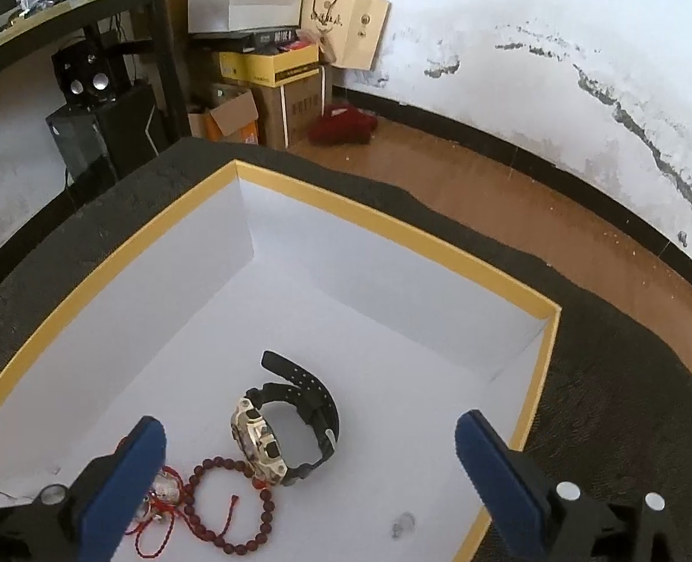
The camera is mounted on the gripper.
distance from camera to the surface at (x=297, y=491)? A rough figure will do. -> ~8 inches
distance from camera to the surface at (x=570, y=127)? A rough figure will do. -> ~43 inches
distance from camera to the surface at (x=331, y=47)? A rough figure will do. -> ~48 inches
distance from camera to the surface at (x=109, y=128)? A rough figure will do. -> ~29 inches
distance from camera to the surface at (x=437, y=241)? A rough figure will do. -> ~8 inches
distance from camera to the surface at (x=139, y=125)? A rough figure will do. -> ~32 inches
